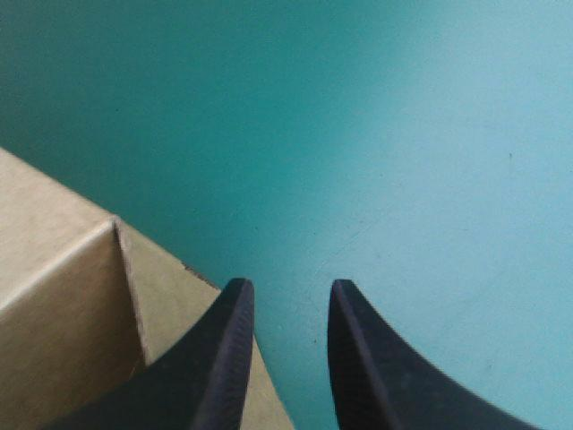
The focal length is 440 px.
1. Depth reading at the spot at pixel (379,221)? Answer in millimeters.
325mm
2. From where this photo was taken, how far away is the spot at pixel (455,17)? Answer in millimeters.
383mm
3. Give the 3D distance separating the spot at pixel (517,226) and the spot at pixel (464,334). Answer in millimeters.
85mm
4. Estimate how far from the lens the spot at pixel (479,81) is. Answer in millimeters.
356mm
5. closer to camera: the spot at pixel (389,98) or the spot at pixel (464,334)?
The spot at pixel (464,334)
6. The spot at pixel (389,98) is how far from the spot at pixel (496,273)? Answer in millimeters.
157mm
